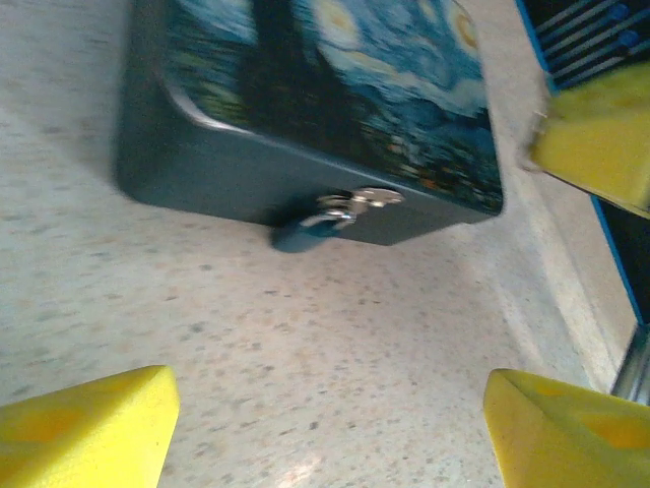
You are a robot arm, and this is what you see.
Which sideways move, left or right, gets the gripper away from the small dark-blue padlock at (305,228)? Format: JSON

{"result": "right"}

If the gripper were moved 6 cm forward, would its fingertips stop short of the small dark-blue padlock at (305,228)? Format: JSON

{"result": true}

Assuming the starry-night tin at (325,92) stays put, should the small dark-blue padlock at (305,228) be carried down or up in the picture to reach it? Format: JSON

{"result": "up"}

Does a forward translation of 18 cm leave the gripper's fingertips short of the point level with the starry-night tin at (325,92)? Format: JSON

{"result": false}

